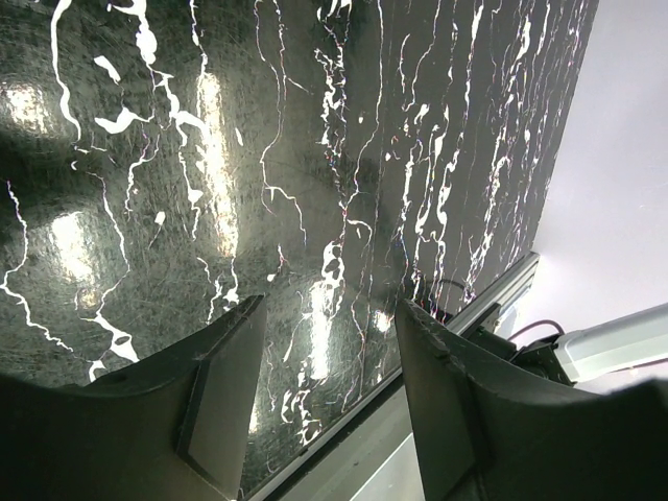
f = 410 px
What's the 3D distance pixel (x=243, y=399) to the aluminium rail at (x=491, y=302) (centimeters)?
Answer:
I'd say 62.9 cm.
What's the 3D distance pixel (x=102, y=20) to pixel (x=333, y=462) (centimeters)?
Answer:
I'd say 42.9 cm.
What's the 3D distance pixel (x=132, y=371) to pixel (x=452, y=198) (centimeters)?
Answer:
I'd say 40.6 cm.
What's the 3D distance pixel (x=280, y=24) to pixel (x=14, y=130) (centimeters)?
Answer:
I'd say 13.4 cm.
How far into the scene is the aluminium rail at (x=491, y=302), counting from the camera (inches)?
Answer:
26.6 in from the camera.
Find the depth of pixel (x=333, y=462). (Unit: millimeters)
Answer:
Somewhere near 434 mm.
